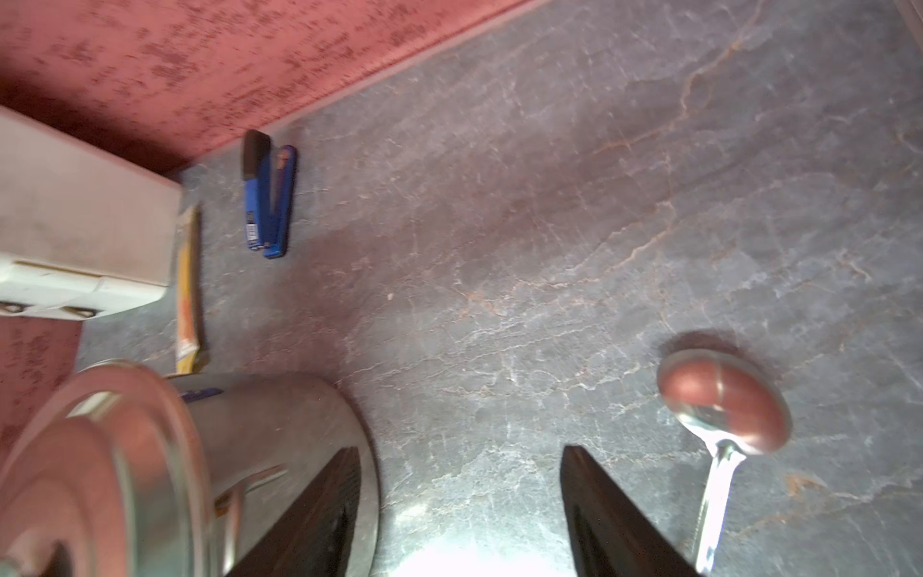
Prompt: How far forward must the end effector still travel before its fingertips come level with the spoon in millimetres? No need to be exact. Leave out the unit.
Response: 95

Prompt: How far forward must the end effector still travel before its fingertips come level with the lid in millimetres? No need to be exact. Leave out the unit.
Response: 47

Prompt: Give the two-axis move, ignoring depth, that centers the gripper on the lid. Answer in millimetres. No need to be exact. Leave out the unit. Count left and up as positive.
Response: (188, -74)

